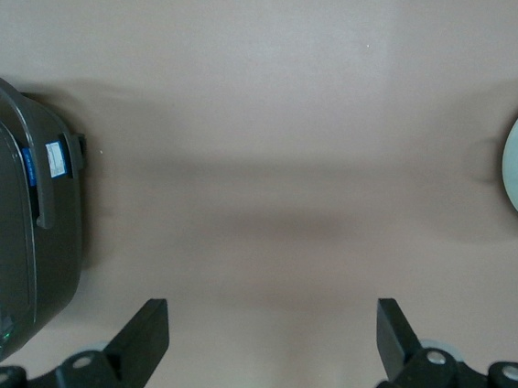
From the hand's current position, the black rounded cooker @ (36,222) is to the left.
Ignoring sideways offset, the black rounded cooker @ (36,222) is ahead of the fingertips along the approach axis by twenty-six centimetres.
